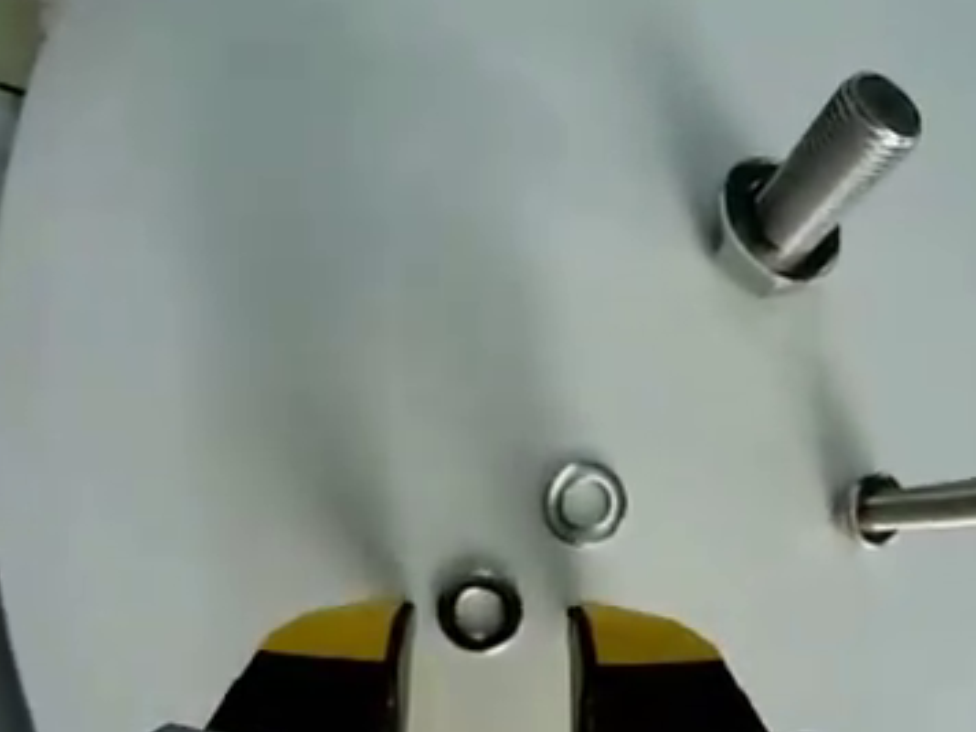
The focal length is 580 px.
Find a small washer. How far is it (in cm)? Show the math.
Location: (588, 494)
Opposite edges: (585, 461), (585, 546)
Size in the image = 546 − 461 = 85 px
Actual size ≈ 1.9 cm
Depth = focal length × actual size ÷ size in the image = 580 × 1.9 ÷ 85 = 13.0 cm
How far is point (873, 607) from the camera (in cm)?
11.4
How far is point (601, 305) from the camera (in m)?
0.139
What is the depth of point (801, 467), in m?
0.126
